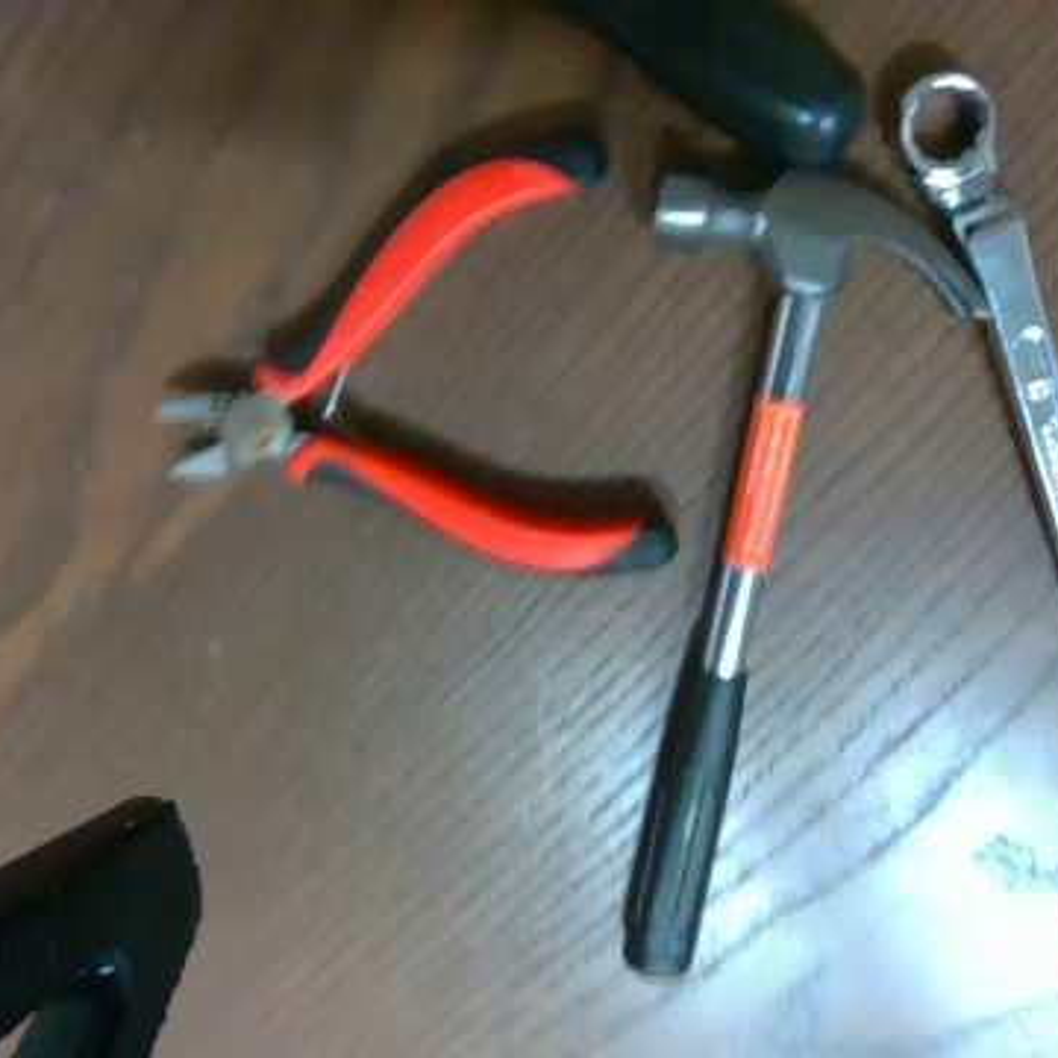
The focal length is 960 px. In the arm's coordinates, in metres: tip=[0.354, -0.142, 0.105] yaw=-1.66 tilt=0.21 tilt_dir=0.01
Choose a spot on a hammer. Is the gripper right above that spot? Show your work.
Hammer: at (812, 218)
Going straight down, the gripper lands at: (637, 579)
Gap right in the picture ≈ 0.032 m
Gap up in the picture ≈ 0.071 m
Picture right, in the arm's axes = (cos(yaw), sin(yaw)) = (cos(-1.66), sin(-1.66)) = (-0.089, -0.996)
Picture up, in the arm's axes = (-sin(yaw), cos(yaw)) = (0.996, -0.089)
Move = gap right · picture right + gap up · picture up = 0.032 · (-0.089, -0.996) + 0.071 · (0.996, -0.089) = (0.068, -0.038) m
New position = tip + move = (0.354, -0.142) + (0.068, -0.038) = (0.422, -0.180) m
Length of the move = √(0.068² + (-0.038)²) = 0.078 m
Lined up (within 0.02 m)? 0.078 ≥ 0.02, so no
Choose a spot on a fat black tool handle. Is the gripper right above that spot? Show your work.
Fat black tool handle: at (706, 715)
Going straight down, the gripper lands at: (637, 579)
Gap right in the picture ≈ 0.015 m
Gap up in the picture ≈ -0.032 m
Picture right, in the arm's axes = (cos(yaw), sin(yaw)) = (cos(-1.66), sin(-1.66)) = (-0.089, -0.996)
Picture up, in the arm's axes = (-sin(yaw), cos(yaw)) = (0.996, -0.089)
Move = gap right · picture right + gap up · picture up = 0.015 · (-0.089, -0.996) + (-0.032) · (0.996, -0.089) = (-0.033, -0.012) m
New position = tip + move = (0.354, -0.142) + (-0.033, -0.012) = (0.321, -0.154) m
Length of the move = √((-0.033)² + (-0.012)²) = 0.035 m
Lined up (within 0.02 m)? 0.035 ≥ 0.02, so no
